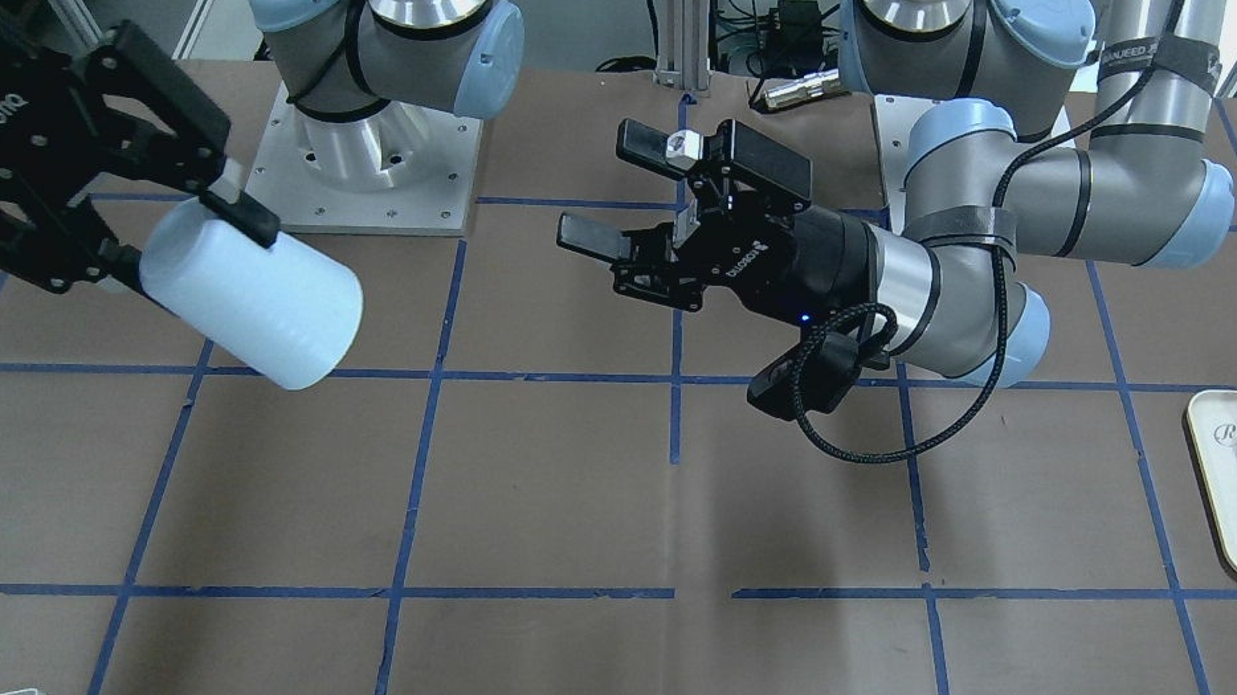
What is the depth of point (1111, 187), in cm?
62.5
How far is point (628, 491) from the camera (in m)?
0.90
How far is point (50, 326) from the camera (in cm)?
97.0
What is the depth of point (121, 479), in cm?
88.2
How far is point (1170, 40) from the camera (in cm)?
60.3
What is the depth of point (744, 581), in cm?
86.1
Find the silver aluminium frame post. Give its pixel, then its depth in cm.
(684, 19), 111.1 cm
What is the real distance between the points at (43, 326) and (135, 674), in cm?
42.8
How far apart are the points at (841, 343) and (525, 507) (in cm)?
48.0
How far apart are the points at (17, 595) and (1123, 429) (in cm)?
107.0
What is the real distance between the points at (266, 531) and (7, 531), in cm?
23.4
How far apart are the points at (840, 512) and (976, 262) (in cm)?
35.3
